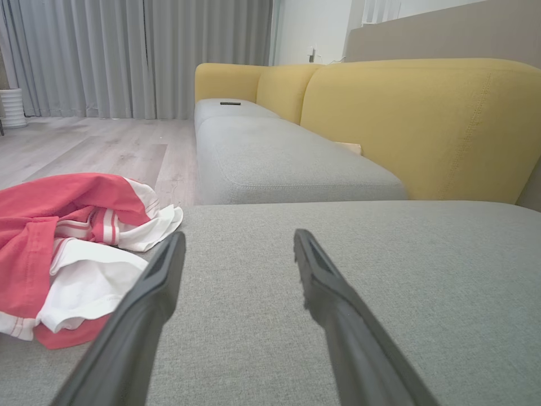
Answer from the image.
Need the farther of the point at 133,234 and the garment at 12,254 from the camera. point at 133,234
